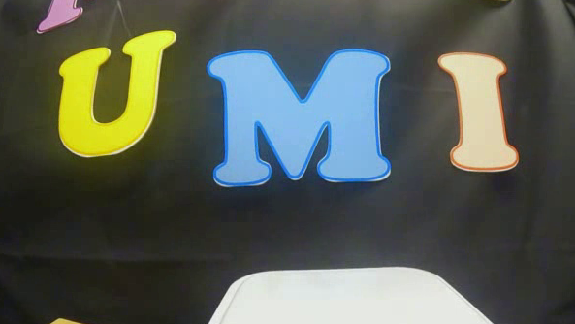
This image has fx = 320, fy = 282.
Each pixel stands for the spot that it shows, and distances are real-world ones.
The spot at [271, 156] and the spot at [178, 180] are 187 millimetres apart.
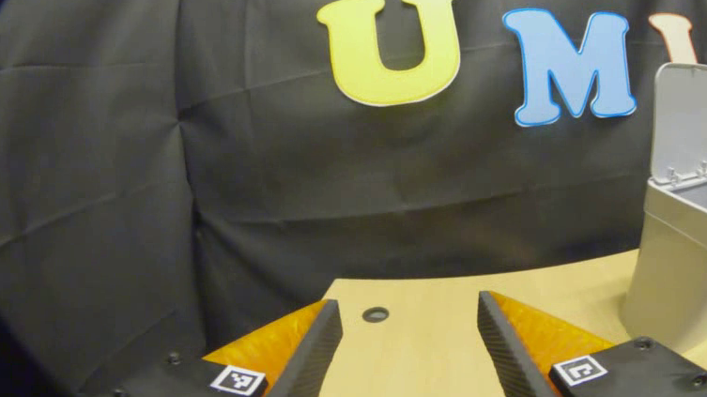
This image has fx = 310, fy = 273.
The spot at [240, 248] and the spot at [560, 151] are 1114 millimetres apart.
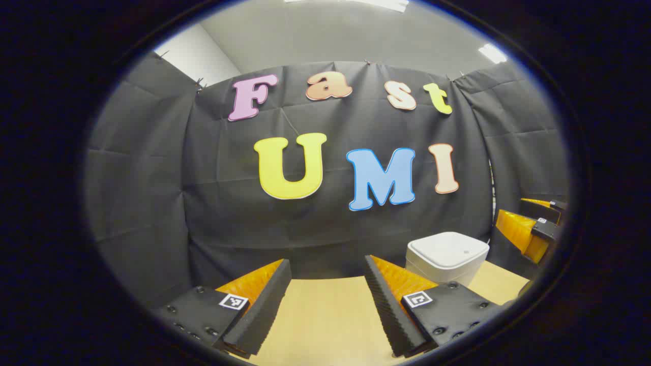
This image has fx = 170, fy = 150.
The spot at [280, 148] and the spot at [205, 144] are 568 millimetres apart.
